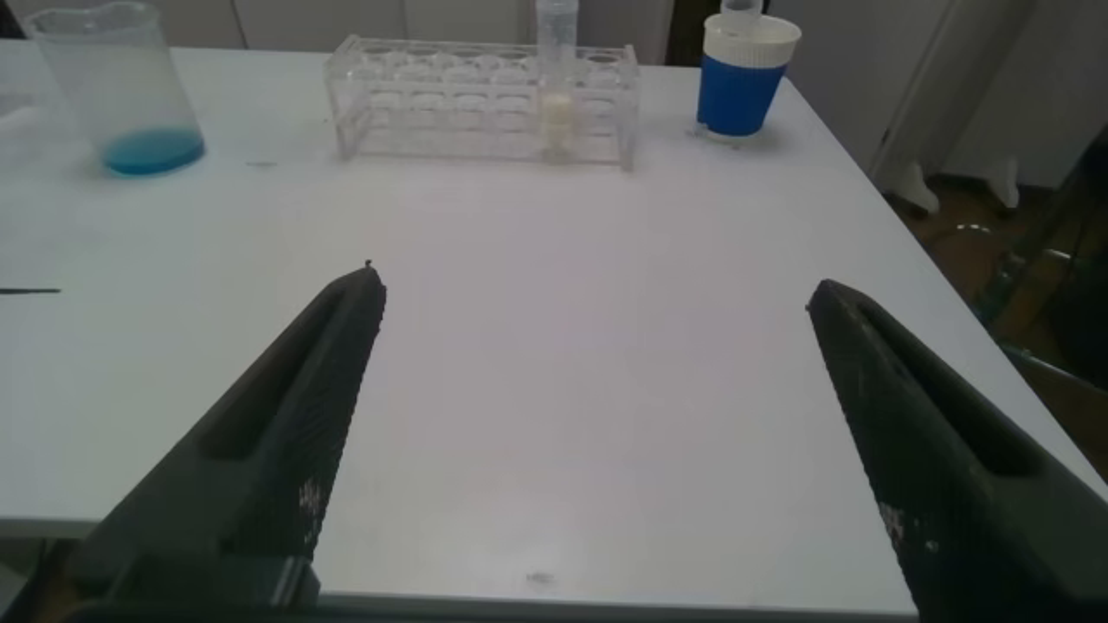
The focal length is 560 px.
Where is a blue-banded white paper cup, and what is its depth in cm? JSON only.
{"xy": [748, 44], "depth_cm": 43.7}
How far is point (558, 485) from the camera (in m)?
0.248
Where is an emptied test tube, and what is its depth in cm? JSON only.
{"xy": [551, 28], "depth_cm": 40.8}
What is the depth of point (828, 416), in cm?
27.9
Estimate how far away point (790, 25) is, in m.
0.465
